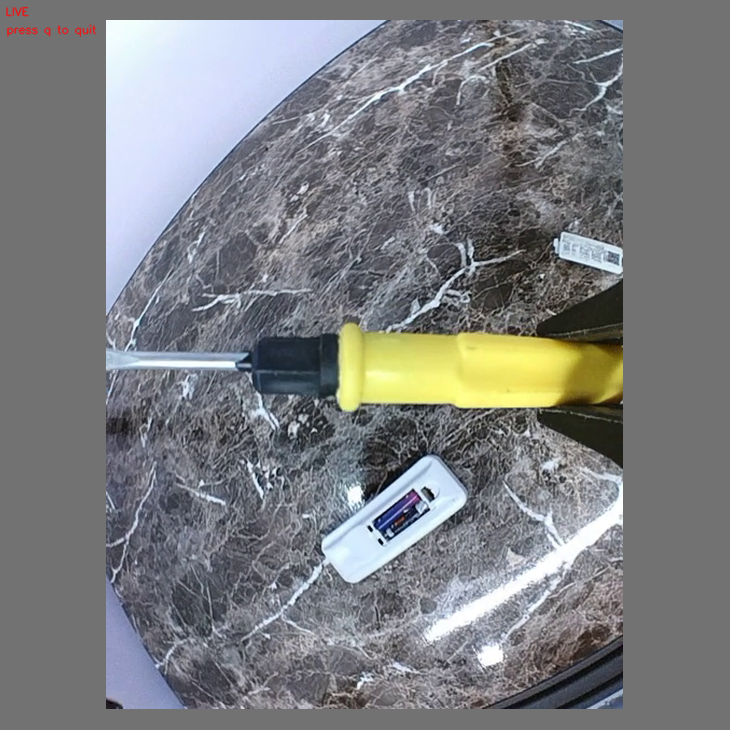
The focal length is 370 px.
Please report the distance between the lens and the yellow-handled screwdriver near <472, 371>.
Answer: About 77 millimetres
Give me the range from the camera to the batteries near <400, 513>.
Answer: About 272 millimetres
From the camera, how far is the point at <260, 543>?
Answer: About 340 millimetres
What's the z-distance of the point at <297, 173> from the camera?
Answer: About 375 millimetres
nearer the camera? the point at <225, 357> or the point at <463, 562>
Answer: The point at <225, 357>
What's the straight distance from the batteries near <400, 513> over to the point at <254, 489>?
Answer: About 159 millimetres
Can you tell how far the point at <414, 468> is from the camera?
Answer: About 274 millimetres
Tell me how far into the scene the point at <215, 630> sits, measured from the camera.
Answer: About 355 millimetres
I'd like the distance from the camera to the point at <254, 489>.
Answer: About 349 millimetres
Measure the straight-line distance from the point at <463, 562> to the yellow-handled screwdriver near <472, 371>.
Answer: About 248 millimetres
